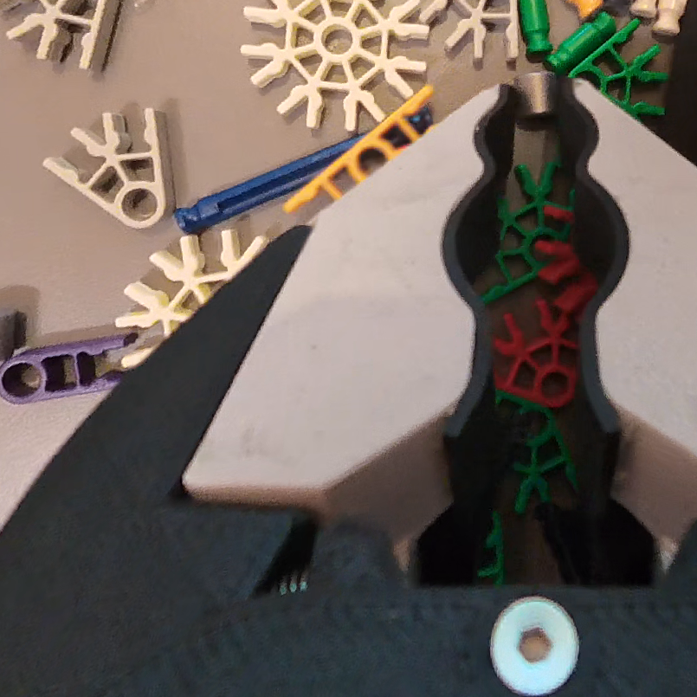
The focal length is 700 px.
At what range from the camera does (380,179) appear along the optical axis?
0.338 feet

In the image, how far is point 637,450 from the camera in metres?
0.068

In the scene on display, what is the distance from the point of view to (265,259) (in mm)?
95

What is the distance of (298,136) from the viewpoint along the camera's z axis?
0.151 meters

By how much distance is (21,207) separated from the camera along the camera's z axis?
159 millimetres

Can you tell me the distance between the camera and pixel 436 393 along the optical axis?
0.248 feet

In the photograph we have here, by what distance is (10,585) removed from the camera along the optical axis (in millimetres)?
73
